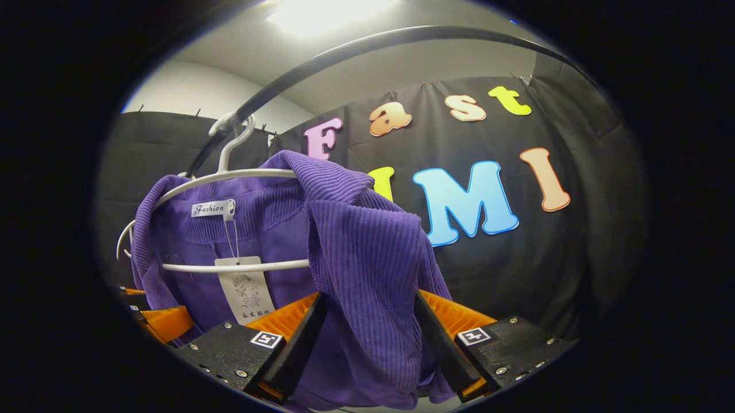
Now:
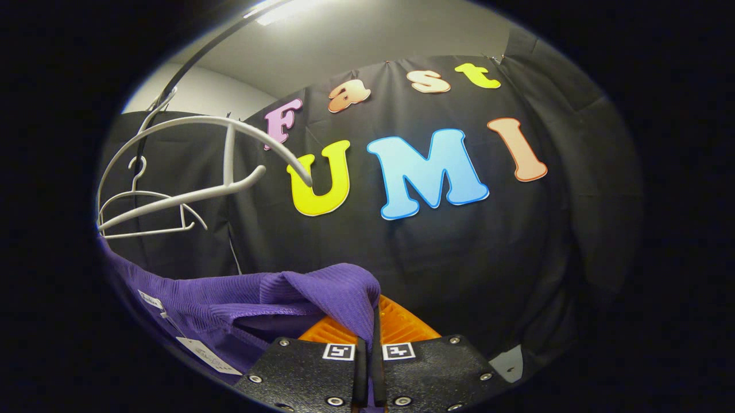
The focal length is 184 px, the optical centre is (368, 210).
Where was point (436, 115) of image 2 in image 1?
[474, 145]
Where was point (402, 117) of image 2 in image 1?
[443, 147]
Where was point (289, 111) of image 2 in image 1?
[329, 130]
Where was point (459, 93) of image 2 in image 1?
[494, 121]
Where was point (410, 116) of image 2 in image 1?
[450, 146]
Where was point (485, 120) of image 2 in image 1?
[518, 150]
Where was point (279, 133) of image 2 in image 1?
[320, 153]
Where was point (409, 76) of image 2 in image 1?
[447, 101]
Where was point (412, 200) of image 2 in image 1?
[452, 229]
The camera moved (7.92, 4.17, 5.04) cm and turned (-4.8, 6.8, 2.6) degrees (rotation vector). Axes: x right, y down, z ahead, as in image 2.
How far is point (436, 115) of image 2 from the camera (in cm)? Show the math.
Match in image 1: (474, 145)
Lens distortion: too large to triangulate
Depth by eye ≈ 55.2 cm
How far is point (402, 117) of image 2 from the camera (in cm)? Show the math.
Match in image 1: (443, 147)
Lens distortion: too large to triangulate
Depth by eye ≈ 59.5 cm
